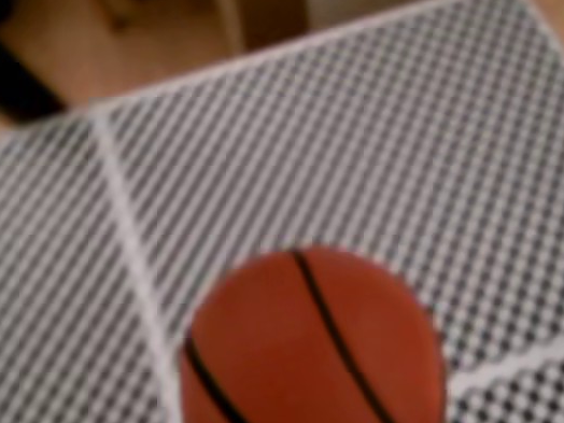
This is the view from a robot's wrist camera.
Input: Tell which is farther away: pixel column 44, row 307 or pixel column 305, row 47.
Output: pixel column 305, row 47
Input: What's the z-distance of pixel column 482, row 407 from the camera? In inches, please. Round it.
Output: 7 inches
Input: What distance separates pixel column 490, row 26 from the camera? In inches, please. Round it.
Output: 9 inches
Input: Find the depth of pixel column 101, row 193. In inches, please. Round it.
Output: 9 inches
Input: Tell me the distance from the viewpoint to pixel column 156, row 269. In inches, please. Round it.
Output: 8 inches
